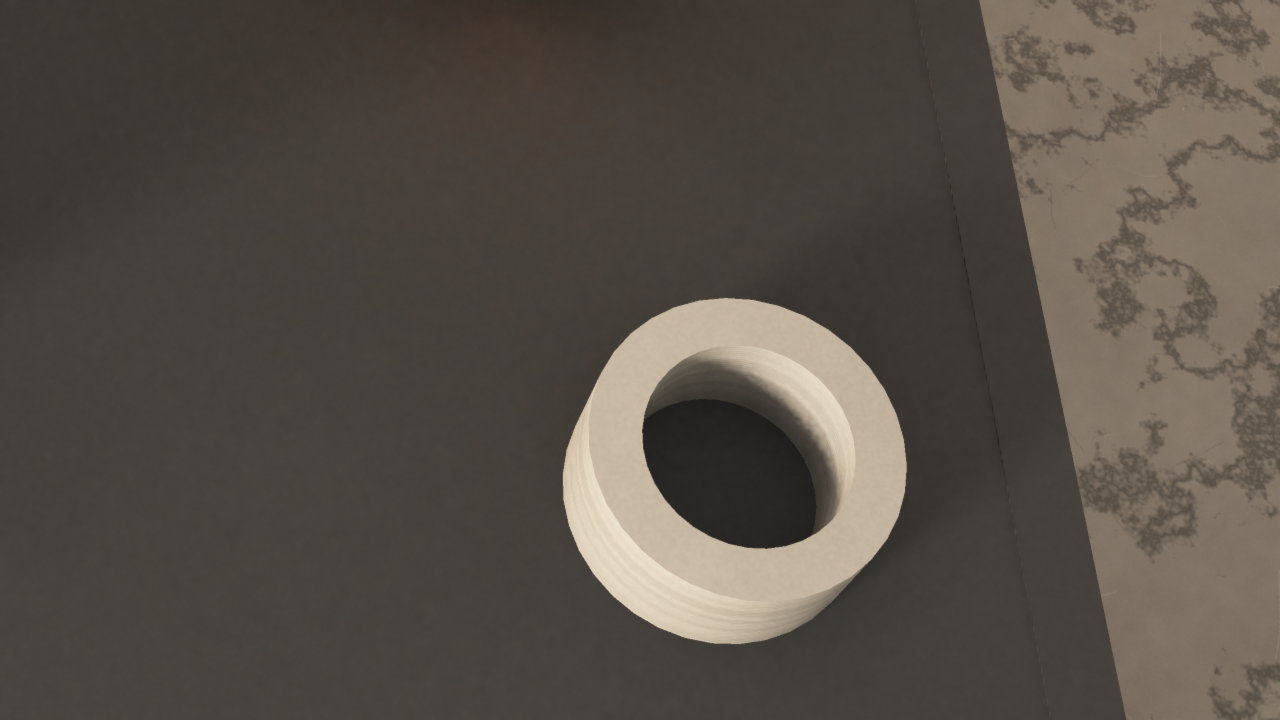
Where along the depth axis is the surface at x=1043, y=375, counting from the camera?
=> 13.0 inches
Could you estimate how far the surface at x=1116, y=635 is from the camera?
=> 30.7 inches
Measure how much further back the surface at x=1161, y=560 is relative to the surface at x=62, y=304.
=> 19.8 inches
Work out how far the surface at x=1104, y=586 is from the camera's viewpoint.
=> 31.1 inches
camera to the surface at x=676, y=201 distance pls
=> 12.9 inches
